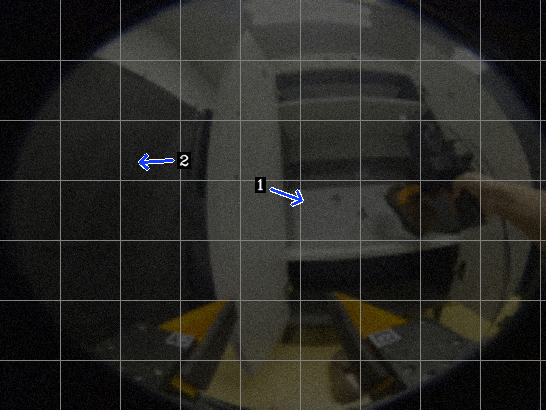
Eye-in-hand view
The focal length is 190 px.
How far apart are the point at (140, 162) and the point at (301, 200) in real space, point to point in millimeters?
932
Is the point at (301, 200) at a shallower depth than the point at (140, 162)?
Yes.
